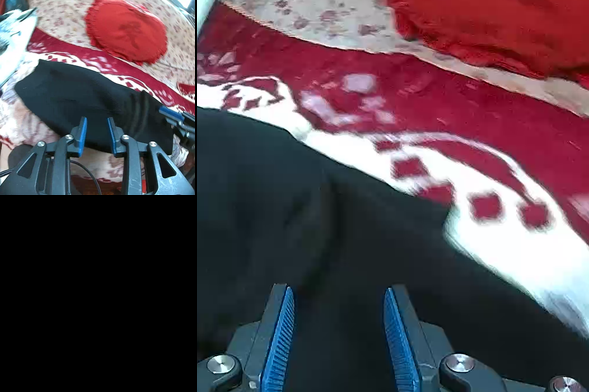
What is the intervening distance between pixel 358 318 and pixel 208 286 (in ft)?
0.306

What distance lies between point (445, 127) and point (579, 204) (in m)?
0.113

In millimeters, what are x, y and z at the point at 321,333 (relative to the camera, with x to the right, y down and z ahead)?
(-34, 68, 165)

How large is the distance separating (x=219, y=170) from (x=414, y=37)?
33.8 cm

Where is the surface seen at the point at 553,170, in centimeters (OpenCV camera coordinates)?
(10.9, -1.7, 22.5)

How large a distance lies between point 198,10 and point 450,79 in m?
0.406

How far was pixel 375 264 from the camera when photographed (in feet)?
0.587

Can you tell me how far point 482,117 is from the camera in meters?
0.268

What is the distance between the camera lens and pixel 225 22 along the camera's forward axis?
0.465 meters

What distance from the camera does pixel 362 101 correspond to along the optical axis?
302 millimetres

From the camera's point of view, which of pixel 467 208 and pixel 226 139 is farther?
pixel 226 139

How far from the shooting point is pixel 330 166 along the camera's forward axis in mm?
230

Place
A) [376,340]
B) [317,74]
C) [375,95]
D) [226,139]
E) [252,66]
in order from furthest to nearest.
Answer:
[252,66] > [317,74] > [375,95] > [226,139] > [376,340]

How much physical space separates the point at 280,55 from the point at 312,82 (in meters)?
0.119

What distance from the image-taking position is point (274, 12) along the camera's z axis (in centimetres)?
53.5

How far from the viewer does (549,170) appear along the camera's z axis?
22.6cm

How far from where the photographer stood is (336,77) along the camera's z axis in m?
0.328

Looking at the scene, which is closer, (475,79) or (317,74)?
(475,79)

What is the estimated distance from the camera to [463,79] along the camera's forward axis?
1.018ft

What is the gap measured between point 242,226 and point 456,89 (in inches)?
8.16

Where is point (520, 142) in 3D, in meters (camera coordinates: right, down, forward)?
(0.092, -0.038, 0.246)

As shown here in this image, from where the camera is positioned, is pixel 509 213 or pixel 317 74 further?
pixel 317 74

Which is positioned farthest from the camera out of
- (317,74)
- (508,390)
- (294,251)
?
(317,74)
